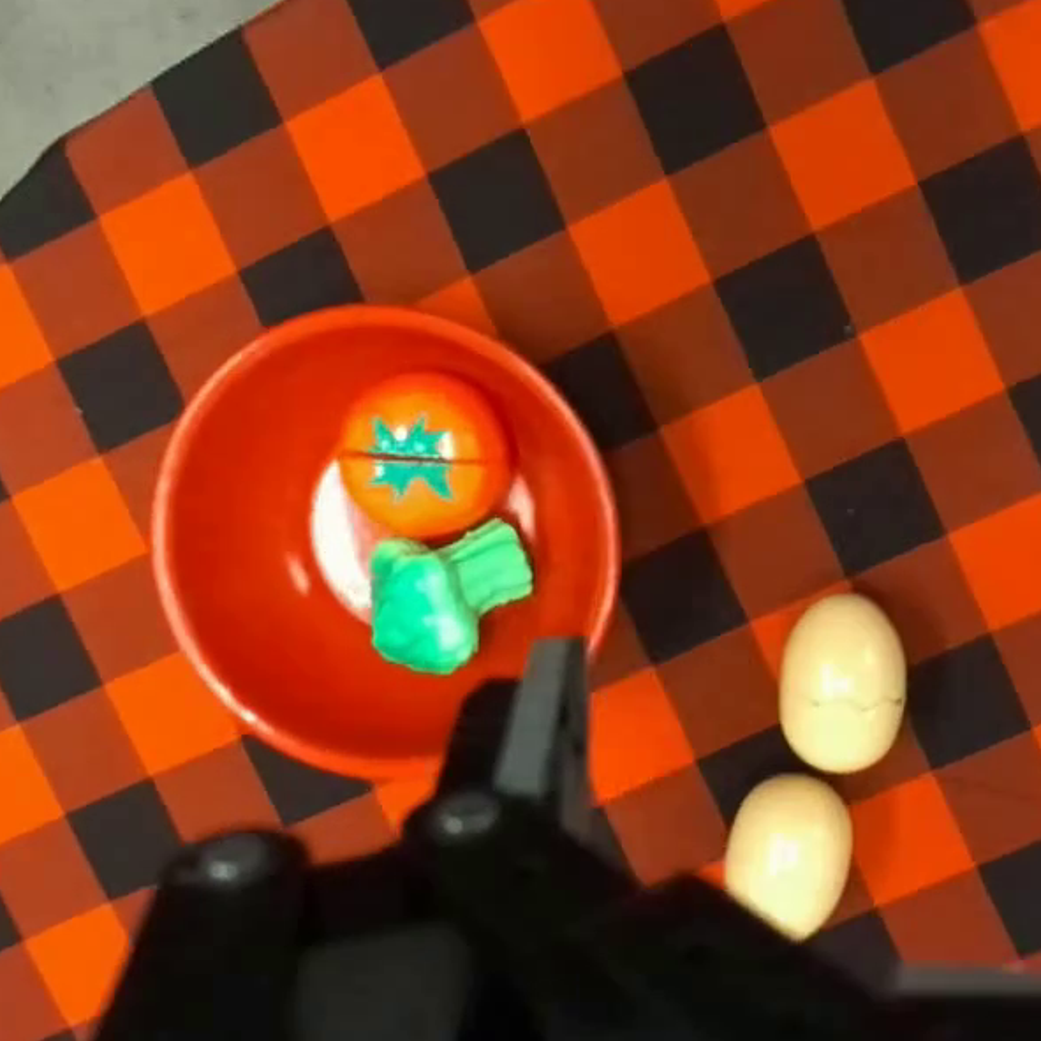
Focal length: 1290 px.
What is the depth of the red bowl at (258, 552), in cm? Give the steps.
Physical span ~ 16.2 cm
Opposite edges: (192, 664), (559, 395)
Apparent span = sqrt((559 - 192)**2 + (664 - 395)**2) = 455 px
Depth = focal length * physical span / apparent span = 1290 * 16.2 / 455 = 45.9 cm
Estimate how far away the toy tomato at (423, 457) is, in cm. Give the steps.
Physical span ~ 5.7 cm
Opposite edges: (395, 377), (451, 533)
Apparent span = sqrt((451 - 395)**2 + (533 - 377)**2) = 166 px
Depth = focal length * physical span / apparent span = 1290 * 5.7 / 166 = 44.3 cm
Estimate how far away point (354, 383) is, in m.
0.463
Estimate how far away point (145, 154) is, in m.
0.479
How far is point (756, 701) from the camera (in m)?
0.485
